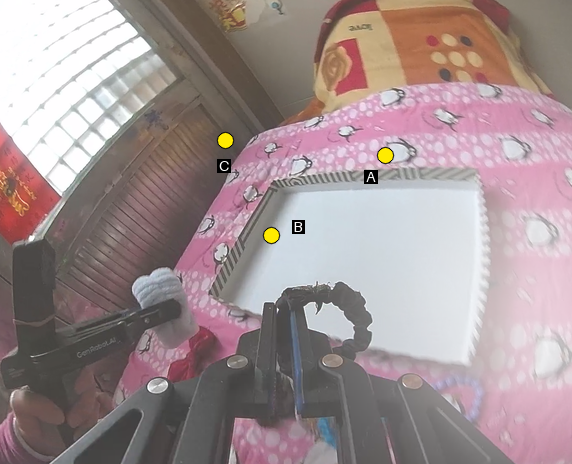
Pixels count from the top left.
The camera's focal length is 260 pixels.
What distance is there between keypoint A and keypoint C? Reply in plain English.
55.5cm
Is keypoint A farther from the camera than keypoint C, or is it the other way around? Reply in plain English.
That's keypoint C.
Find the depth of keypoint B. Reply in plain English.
Somewhere near 40.8cm.
